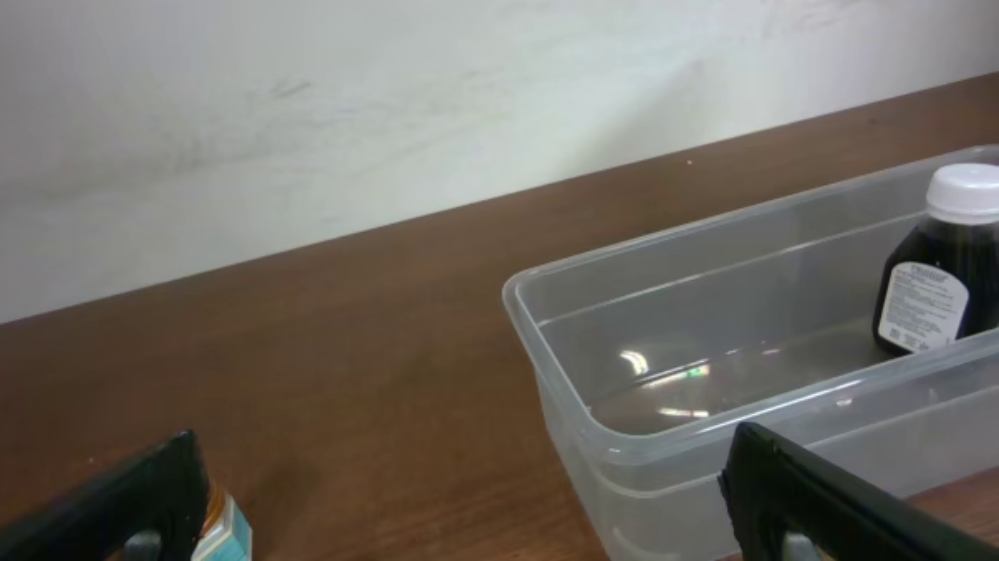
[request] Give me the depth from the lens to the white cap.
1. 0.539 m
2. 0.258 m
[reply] 2
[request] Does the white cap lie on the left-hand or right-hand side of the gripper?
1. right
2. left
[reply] 1
